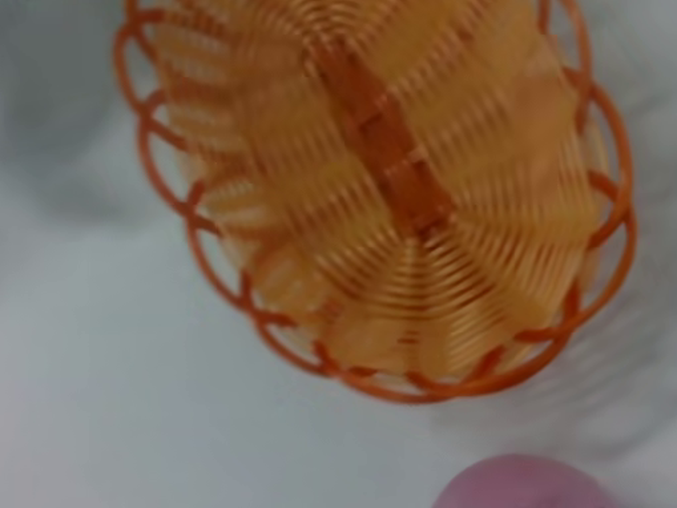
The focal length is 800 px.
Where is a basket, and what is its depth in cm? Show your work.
Location: (395, 160)
Opposite edges: (141, 154), (629, 154)
Size in the image = 629 - 141 = 488 px
Real size ~ 15.7 cm
Distance from the camera = focal length * real size / size in the image = 800 * 15.7 / 488 = 25.7 cm
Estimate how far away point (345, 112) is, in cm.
25.5
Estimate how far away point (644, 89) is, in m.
0.244
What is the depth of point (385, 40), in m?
0.256
